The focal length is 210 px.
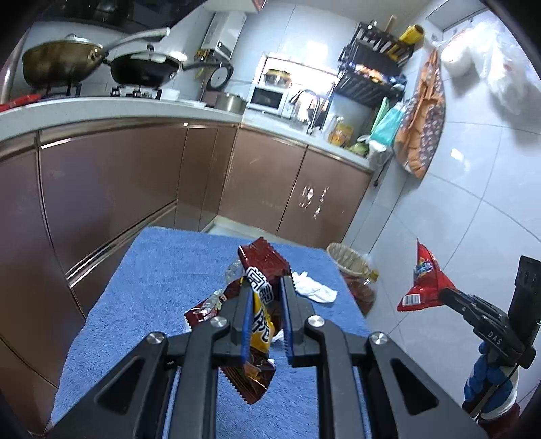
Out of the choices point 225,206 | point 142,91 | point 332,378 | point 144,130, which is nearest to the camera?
point 332,378

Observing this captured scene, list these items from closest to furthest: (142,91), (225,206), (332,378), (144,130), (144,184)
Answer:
(332,378), (144,130), (144,184), (142,91), (225,206)

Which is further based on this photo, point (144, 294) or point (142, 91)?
point (142, 91)

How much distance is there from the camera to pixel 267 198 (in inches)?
53.96

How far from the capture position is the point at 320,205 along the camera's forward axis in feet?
4.363

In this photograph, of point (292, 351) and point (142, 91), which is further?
point (142, 91)

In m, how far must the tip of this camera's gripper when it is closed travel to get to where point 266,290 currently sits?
0.022

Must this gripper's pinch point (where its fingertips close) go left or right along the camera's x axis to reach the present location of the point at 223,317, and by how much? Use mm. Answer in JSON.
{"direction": "left", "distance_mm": 17}

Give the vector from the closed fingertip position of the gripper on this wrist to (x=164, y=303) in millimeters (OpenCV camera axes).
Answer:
(-199, 113, 215)

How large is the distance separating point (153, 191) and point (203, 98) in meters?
1.182

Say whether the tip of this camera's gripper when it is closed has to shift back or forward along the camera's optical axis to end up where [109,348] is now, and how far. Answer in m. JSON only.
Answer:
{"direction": "forward", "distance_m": 0.087}

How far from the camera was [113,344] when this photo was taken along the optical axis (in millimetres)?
227

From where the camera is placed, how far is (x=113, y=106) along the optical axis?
11.76 inches

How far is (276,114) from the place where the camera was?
1572 mm

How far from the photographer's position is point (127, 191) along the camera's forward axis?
0.488m

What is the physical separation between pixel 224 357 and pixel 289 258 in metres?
0.543

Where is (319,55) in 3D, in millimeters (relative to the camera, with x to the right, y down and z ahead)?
(460, -1517, 1328)

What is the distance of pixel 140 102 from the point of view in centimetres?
37.5

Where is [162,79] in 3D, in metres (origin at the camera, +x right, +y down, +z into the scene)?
(-0.435, -0.611, 0.617)

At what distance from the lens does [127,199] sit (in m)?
0.494

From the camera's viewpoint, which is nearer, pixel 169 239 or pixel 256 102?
pixel 169 239

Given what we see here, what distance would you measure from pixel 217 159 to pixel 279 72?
3.625 feet

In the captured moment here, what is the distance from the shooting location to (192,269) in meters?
0.450

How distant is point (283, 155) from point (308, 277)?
0.923 m

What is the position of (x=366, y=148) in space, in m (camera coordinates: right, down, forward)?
(0.691, -0.547, 1.259)

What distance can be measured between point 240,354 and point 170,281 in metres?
0.395

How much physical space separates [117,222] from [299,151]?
1.057 meters
